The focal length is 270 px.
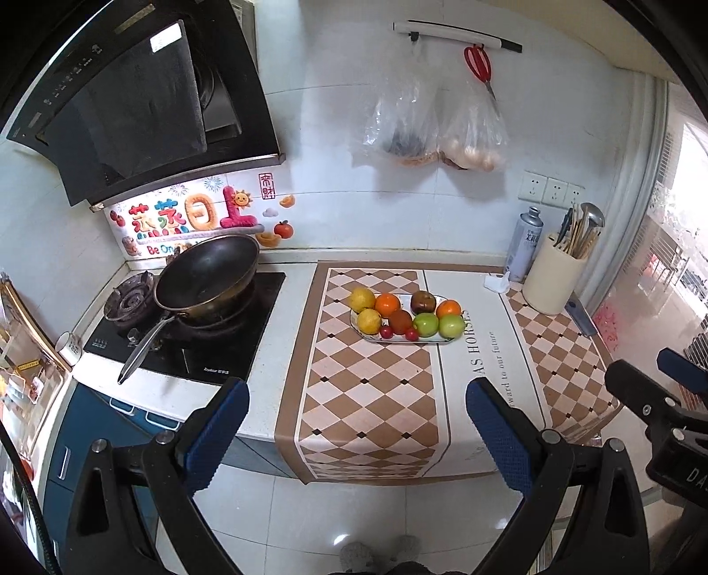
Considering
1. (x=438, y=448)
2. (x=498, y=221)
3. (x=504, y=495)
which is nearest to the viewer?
(x=438, y=448)

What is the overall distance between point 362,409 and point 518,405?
336mm

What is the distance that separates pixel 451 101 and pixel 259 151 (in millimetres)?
469

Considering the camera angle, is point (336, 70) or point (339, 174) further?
point (339, 174)

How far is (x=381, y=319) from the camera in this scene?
65.0 cm

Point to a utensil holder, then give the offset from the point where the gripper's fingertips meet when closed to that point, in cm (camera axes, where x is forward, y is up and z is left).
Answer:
(554, 286), offset (46.7, 7.2, -54.5)

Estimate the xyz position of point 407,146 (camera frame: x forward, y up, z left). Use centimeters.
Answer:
(51.0, 33.3, -11.2)

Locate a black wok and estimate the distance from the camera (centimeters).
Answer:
(207, 277), 70.5 centimeters

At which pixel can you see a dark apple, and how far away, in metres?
(423,302), 0.629 metres

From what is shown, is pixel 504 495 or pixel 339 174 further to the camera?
pixel 504 495

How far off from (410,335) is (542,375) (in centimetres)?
34.9

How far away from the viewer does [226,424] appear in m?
0.09

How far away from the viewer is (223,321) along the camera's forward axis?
0.60m

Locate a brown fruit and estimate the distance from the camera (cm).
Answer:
(401, 321), 59.9 cm

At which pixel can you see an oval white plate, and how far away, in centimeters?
[448,339], 58.3 centimeters

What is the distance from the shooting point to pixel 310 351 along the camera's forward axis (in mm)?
605

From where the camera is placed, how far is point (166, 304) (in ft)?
1.81

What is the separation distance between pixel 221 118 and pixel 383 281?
0.63 meters

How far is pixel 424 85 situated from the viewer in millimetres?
425

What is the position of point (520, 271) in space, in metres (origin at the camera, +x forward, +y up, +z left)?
(0.743, 0.092, -0.520)

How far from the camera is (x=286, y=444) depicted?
0.46m

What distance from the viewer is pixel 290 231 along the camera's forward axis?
2.632 feet
